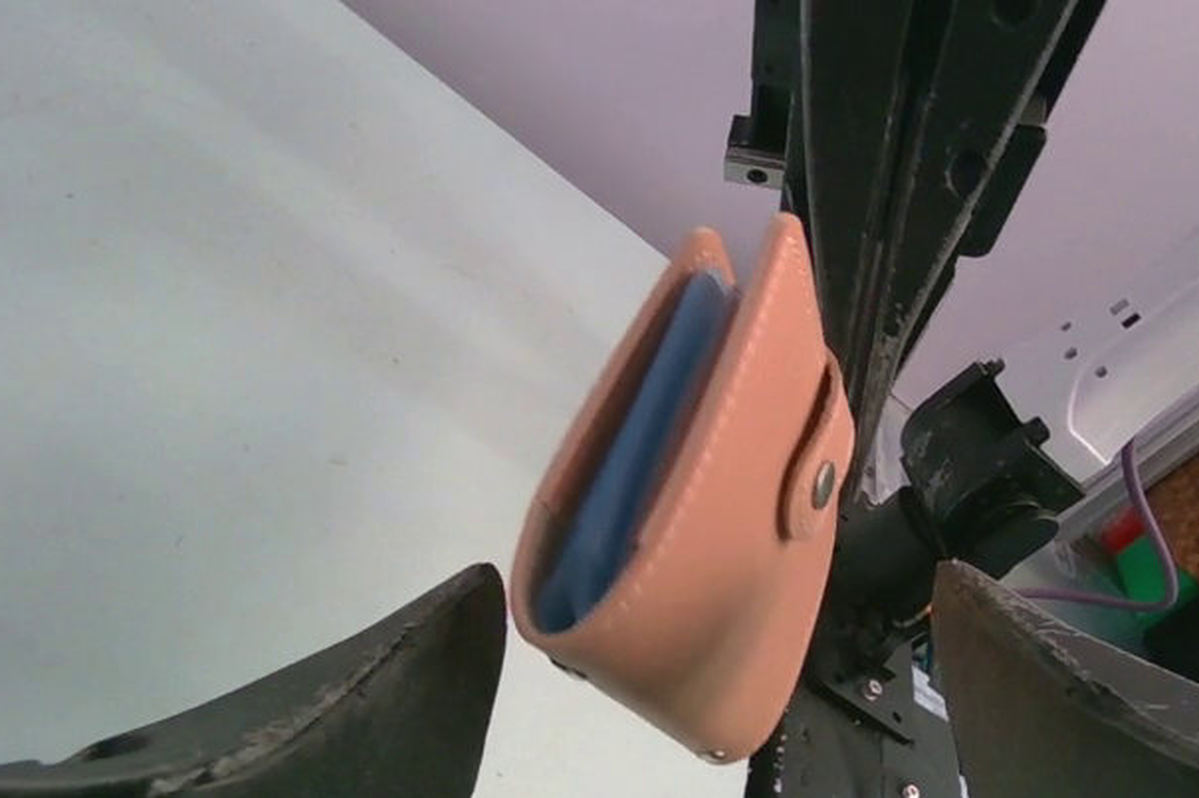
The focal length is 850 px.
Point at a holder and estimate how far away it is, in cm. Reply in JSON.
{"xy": [704, 525], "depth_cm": 12.4}
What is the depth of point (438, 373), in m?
0.405
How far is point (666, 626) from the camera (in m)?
0.125
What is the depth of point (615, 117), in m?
0.679
